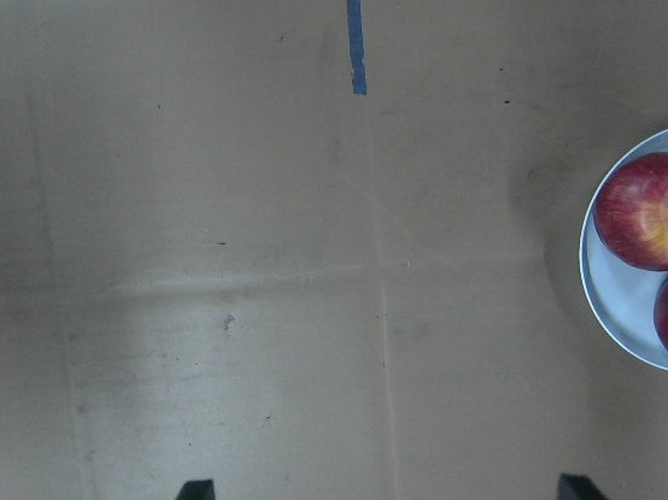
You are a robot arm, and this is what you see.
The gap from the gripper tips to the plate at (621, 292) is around 0.33 metres.
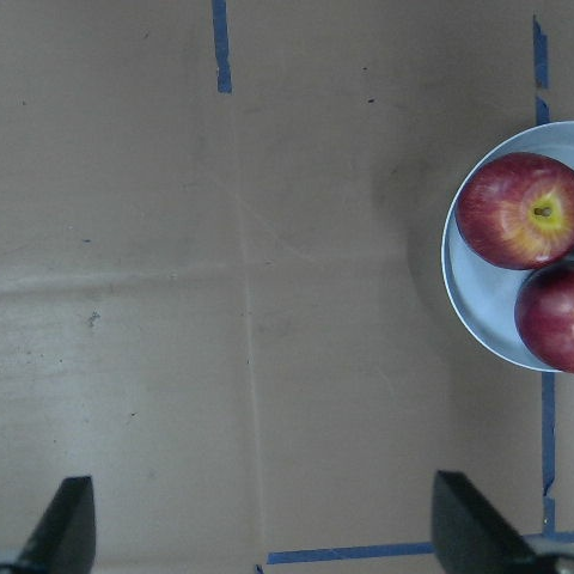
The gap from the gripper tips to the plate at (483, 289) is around 0.32 metres.
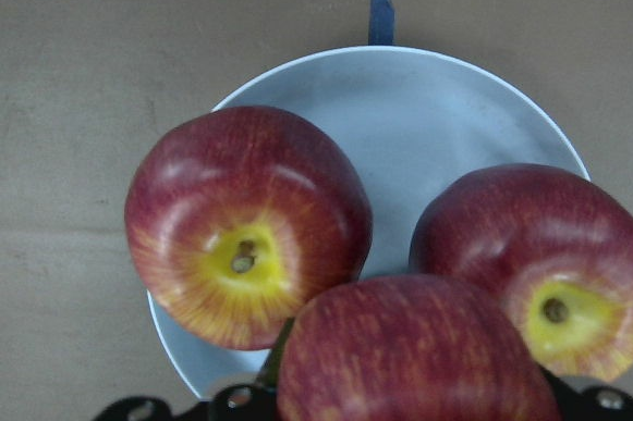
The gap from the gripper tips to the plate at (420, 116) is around 0.09 metres.
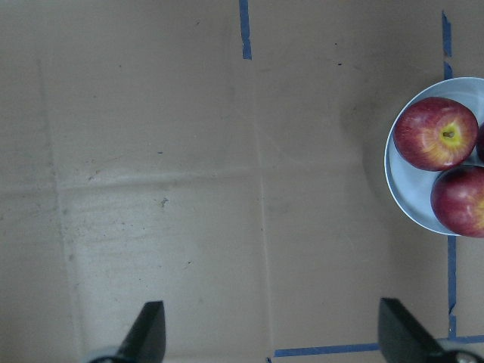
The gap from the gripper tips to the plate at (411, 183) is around 0.32 metres.
